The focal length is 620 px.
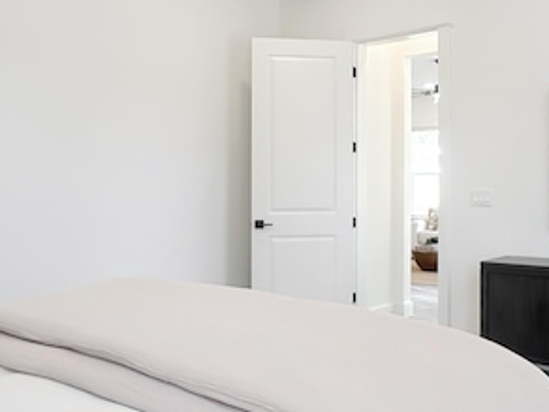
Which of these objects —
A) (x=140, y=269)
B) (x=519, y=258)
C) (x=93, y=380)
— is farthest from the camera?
(x=140, y=269)

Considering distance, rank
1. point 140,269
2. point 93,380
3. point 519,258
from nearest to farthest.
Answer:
point 93,380 → point 519,258 → point 140,269

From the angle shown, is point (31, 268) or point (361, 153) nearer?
point (31, 268)

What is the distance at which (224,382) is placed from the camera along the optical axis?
3.97 ft

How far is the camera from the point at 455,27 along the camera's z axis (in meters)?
3.98

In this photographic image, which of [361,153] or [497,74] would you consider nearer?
[497,74]

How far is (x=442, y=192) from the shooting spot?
4.05 m

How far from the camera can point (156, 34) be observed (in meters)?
4.34

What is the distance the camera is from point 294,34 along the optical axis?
5076mm

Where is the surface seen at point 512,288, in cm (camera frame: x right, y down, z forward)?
(136, 48, 335)

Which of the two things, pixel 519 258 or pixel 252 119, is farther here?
pixel 252 119

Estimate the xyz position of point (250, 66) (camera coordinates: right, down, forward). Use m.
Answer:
(-0.15, -1.07, 4.82)

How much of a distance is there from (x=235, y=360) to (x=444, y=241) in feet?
9.69

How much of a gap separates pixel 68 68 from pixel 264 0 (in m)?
1.76

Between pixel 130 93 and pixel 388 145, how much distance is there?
85.6 inches

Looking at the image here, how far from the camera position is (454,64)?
398 cm

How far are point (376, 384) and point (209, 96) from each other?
3.66m

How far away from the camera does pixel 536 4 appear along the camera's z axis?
3564 millimetres

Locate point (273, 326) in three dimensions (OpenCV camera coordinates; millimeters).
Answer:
(8, 314, 1660)

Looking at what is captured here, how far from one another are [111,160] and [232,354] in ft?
9.64

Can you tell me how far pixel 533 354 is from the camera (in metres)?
3.26

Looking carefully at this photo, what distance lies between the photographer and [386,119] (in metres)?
5.23

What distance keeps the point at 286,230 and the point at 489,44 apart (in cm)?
193
